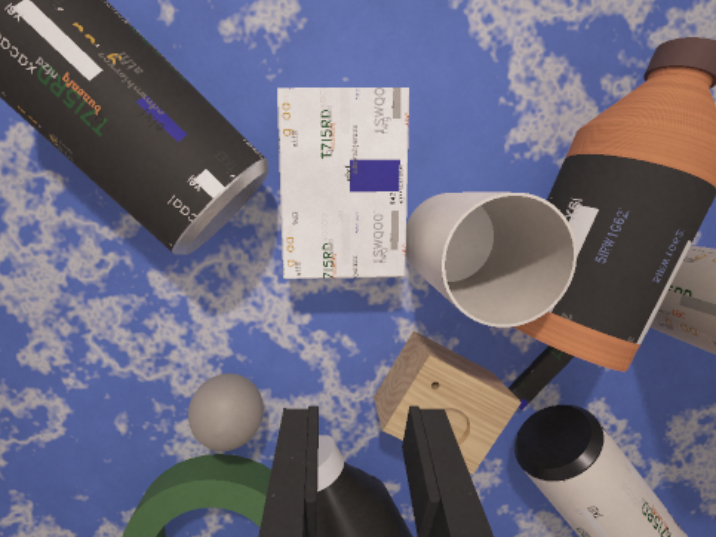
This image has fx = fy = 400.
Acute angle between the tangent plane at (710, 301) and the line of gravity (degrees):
0
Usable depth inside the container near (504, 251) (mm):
75
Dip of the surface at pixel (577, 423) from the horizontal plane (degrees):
90
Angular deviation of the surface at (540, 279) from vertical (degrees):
0
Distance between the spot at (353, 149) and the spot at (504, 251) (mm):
104
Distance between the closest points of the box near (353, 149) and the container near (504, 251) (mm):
5
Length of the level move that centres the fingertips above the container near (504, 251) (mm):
75
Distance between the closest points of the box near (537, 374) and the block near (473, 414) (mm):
13
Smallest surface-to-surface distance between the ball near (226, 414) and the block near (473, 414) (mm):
69
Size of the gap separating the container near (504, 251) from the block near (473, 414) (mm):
33
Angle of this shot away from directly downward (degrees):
13
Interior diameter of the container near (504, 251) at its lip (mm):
54
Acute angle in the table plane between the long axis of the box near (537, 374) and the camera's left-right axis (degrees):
49
